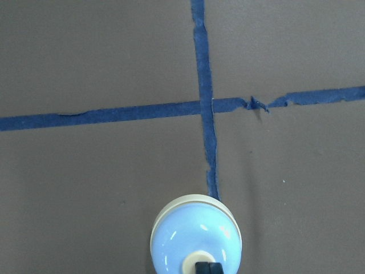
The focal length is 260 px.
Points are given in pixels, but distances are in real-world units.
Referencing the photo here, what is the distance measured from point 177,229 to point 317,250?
11.4cm

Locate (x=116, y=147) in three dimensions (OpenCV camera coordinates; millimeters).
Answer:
(-49, 8, 192)

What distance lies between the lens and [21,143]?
191mm

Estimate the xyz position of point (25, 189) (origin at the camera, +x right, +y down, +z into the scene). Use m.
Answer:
(-0.115, 0.039, 0.192)

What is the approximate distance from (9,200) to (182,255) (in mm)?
134

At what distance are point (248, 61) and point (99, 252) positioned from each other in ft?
0.580

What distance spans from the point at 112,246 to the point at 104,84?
0.118 m

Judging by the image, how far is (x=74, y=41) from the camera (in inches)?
7.46

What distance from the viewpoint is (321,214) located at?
0.195 metres

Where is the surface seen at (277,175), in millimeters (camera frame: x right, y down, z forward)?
(69, 29, 194)

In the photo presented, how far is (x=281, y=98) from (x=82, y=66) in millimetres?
147

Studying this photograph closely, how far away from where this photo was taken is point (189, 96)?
192mm

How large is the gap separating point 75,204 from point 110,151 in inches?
1.84

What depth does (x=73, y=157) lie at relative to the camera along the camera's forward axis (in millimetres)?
192

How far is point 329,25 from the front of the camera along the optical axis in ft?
0.628

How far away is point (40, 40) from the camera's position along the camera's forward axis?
0.189m

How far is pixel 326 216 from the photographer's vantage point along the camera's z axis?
0.195 m

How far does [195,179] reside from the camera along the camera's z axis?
0.635 feet
